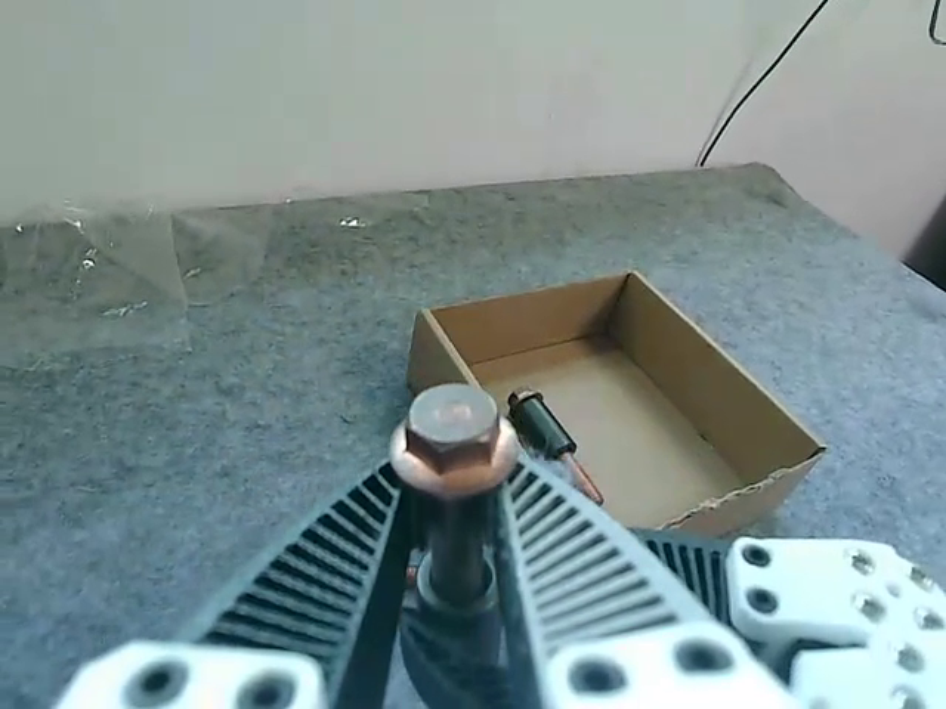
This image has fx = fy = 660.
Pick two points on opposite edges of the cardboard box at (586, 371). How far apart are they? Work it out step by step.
Real span ~ 18.6 cm
Endpoints: (476, 301), (785, 496)
Span in the image = sqrt((785 - 476)**2 + (496 - 301)**2) = 365 px
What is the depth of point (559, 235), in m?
0.535
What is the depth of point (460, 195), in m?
0.554
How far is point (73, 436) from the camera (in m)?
0.311
